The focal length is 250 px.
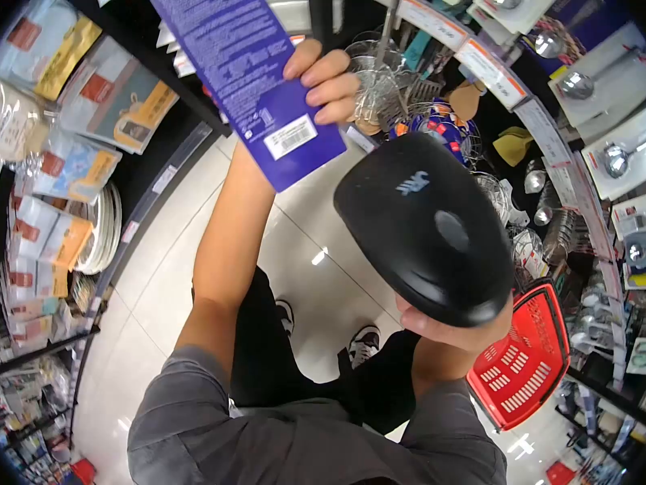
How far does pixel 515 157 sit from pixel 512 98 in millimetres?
457

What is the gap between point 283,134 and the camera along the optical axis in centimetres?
18.2

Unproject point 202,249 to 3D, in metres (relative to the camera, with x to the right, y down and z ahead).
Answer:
(-0.147, 0.008, 0.277)

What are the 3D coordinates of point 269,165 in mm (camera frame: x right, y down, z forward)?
(-43, -63, 193)

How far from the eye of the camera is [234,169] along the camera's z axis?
0.797 ft

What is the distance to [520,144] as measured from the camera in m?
0.47

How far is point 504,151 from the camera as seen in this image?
1.735ft

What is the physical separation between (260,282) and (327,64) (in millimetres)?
412

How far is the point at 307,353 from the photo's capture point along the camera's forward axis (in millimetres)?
747

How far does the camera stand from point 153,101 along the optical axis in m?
0.45

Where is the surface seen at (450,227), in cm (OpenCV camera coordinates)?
(5.1, -0.6, 8.9)

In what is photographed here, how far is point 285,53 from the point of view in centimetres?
14.8

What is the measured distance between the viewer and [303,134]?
189 millimetres

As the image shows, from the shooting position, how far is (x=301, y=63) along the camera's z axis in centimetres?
14.8
